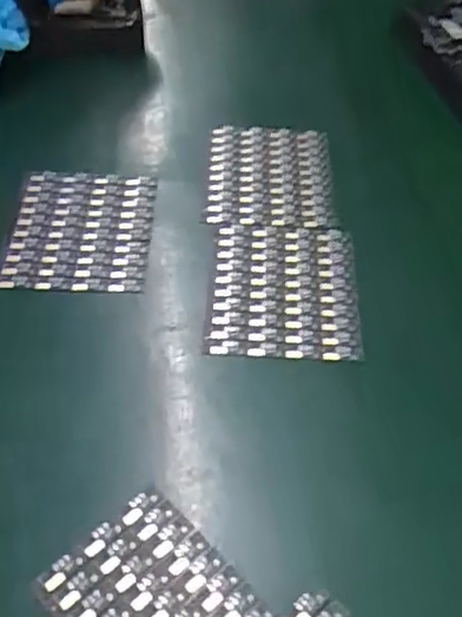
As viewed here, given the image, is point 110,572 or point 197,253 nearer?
point 110,572

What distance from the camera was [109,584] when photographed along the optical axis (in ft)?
1.01

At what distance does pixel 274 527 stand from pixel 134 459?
0.10 meters

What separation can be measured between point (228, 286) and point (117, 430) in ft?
0.35

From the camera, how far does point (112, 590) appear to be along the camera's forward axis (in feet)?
1.00

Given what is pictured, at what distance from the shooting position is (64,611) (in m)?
0.30

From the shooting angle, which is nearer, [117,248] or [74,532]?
[74,532]

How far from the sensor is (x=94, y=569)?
31.1 cm

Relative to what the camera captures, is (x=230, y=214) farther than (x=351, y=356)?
Yes

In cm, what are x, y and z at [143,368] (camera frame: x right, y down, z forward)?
(-4.5, 3.1, 38.2)

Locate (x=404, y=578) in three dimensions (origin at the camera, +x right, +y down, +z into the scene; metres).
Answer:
(0.098, 0.152, 0.409)

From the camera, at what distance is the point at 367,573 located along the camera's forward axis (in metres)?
0.41

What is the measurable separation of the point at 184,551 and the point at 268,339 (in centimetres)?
12.3

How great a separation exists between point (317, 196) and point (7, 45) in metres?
0.25

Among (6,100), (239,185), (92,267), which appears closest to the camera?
(92,267)

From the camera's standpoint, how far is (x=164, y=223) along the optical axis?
461 millimetres

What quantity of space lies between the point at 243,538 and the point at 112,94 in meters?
0.37

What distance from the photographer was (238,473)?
14.97 inches

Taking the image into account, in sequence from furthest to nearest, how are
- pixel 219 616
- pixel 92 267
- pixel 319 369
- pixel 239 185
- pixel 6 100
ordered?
1. pixel 6 100
2. pixel 239 185
3. pixel 92 267
4. pixel 319 369
5. pixel 219 616

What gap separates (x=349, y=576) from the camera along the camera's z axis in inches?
15.98

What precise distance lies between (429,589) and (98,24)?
0.48 metres

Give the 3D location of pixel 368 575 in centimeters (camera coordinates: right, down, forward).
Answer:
(7.7, 14.8, 40.7)

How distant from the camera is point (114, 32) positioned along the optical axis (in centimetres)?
60.1
